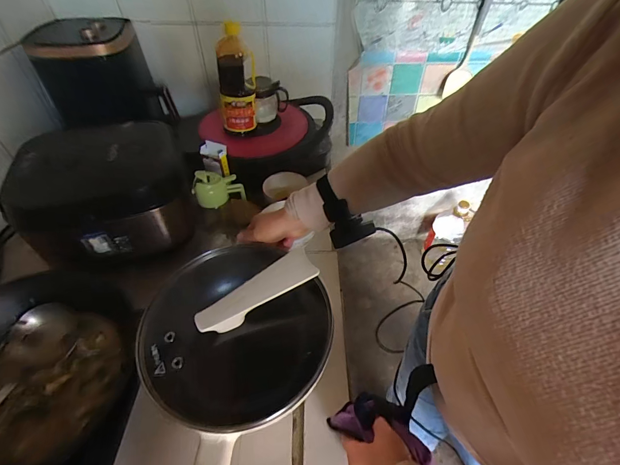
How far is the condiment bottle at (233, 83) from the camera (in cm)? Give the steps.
Opposite edges: (231, 20), (242, 133)
Actual span ≈ 26.8 cm
Apparent span = √((242 − 231)² + (133 − 20)²) = 114 px
Focal length ≈ 330 px
Depth = focal length × actual span / apparent span = 330 × 26.8 / 114 = 77.6 cm
